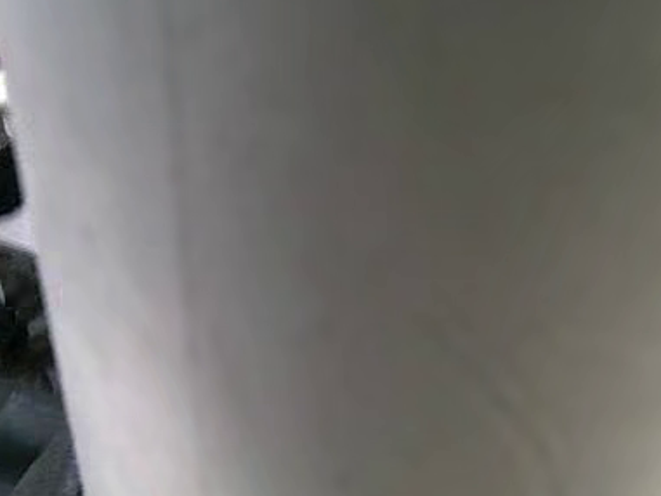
Report the depth value at the leg located at x=396, y=261. Answer in inches. Number only.
1.9
Could you tell me how far apart the point at x=578, y=226 and the leg located at x=396, y=261 really are? Answer in inches. Number only.
0.5
Give an estimate of the distance between the point at x=344, y=446 and the point at x=580, y=380. Answer in inches. Number only.
0.7
distance from camera to the point at x=356, y=198? Answer in inches. Number only.
1.8
the point at x=344, y=446 further than 1.3in from cam
Reply YES or NO.
YES
Distance from the point at x=561, y=443 to the point at x=287, y=221? Answer in inches. Number only.
1.0
